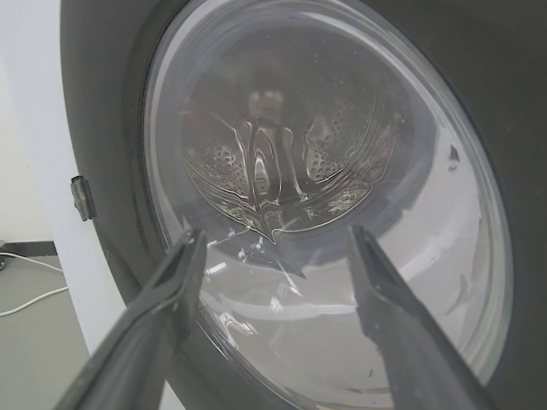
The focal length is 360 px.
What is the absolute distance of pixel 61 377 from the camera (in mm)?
692

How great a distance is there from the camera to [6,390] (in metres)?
0.679

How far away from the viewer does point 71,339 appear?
79.7cm

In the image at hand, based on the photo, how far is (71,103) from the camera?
333mm

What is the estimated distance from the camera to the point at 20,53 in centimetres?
34.6

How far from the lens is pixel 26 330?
2.714ft

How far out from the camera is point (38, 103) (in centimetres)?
36.6

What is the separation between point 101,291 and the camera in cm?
47.0

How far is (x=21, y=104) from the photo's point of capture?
366mm
